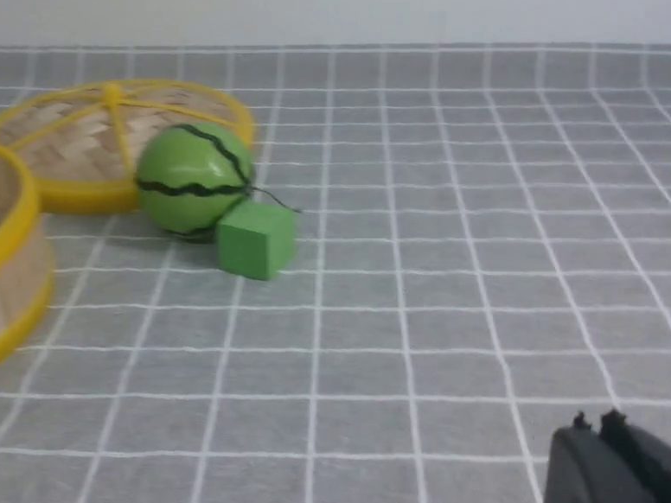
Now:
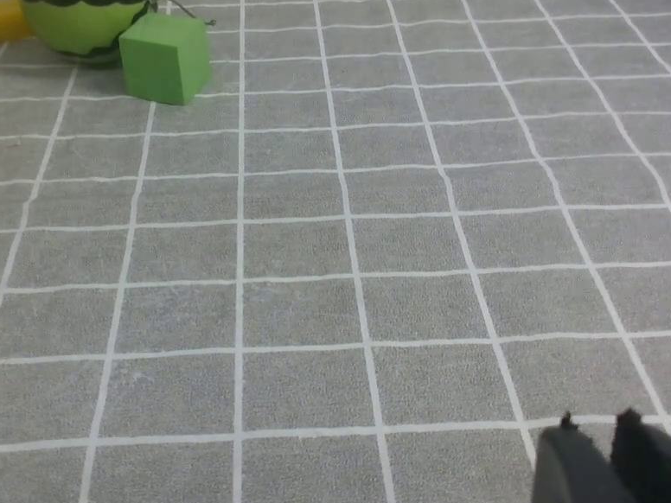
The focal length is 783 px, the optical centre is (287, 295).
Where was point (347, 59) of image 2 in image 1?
[416, 242]
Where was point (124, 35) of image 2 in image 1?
[222, 221]
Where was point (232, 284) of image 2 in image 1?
[303, 459]
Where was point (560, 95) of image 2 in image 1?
[617, 287]
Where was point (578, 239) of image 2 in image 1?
hidden
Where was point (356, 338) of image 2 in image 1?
out of view
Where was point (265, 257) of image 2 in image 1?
[334, 433]
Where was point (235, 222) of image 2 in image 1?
[308, 397]
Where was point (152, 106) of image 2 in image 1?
[239, 280]
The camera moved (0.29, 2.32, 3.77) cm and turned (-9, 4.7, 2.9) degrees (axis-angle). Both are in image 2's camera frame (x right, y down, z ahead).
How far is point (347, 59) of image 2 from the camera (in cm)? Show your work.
Match in image 1: (416, 242)
Lens distortion: small
Corrected for the turn = (416, 242) rotated by (9, -4.7, -2.9) degrees = (347, 112)
Parallax in y = 112 - 59 = 53 px
Pixels from centre = 112 - 295 = -183 px
Depth = (focal length * move down - pixels from centre * move ahead) / parallax = (783 * 2.32 - (-183) * 3.77) / 53 = (1816.56 - (-689.91)) / 53 = 2506.47 / 53 = 47.3 cm
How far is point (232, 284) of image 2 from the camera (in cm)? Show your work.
Match in image 1: (303, 459)
Lens distortion: small
Corrected for the turn = (303, 459) rotated by (9, -4.7, -2.9) degrees = (244, 334)
Parallax in y = 334 - 284 = 50 px
Pixels from centre = 334 - 295 = 39 px
Depth = (focal length * move down - pixels from centre * move ahead) / parallax = (783 * 2.32 - 39 * 3.77) / 50 = (1816.56 - 147.03) / 50 = 1669.53 / 50 = 33.4 cm
